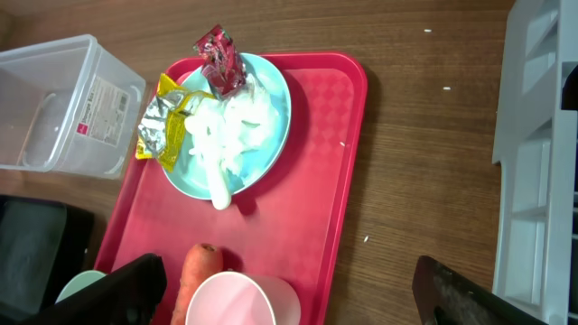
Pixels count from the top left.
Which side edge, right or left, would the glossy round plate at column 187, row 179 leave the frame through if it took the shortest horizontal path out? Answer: left
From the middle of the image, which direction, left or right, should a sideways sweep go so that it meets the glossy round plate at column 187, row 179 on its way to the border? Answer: left
